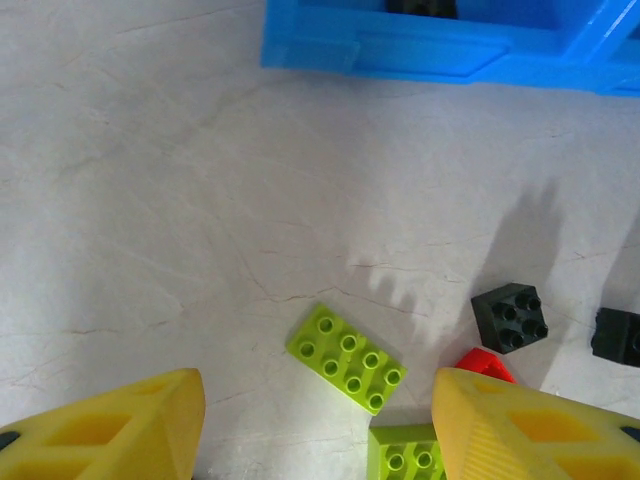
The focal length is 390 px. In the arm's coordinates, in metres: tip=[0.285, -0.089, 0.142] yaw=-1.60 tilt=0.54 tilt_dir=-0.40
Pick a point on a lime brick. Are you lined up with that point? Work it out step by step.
Lime brick: pixel (346, 359)
Where the gripper would land: (267, 315)
Offset right in the picture ≈ 0.042 m
Offset up in the picture ≈ -0.024 m
Picture right, in the arm's axes = (cos(yaw), sin(yaw)) = (cos(-1.60), sin(-1.60)) = (-0.029, -1.000)
Picture up, in the arm's axes = (-sin(yaw), cos(yaw)) = (1.000, -0.029)
Move = offset right × picture right + offset up × picture up = 0.042 × (-0.029, -1.000) + (-0.024) × (1.000, -0.029) = (-0.025, -0.041) m
New position = tip + move = (0.285, -0.089) + (-0.025, -0.041) = (0.260, -0.130) m
Length of the move = √((-0.025)² + (-0.041)²) = 0.048 m
Lined up (within 0.02 m)? 0.048 ≥ 0.02, so no
